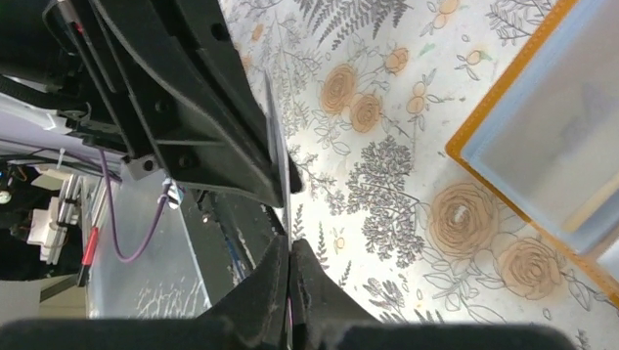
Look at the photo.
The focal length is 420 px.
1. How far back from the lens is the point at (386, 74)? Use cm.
approx. 28.6 centimeters
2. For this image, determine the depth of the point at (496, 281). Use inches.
approx. 7.8 inches
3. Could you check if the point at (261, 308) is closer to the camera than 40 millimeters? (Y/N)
N
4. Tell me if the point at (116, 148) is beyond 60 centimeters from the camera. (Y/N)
N
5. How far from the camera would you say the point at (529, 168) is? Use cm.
approx. 18.5 centimeters
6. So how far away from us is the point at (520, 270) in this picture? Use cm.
approx. 19.1 centimeters
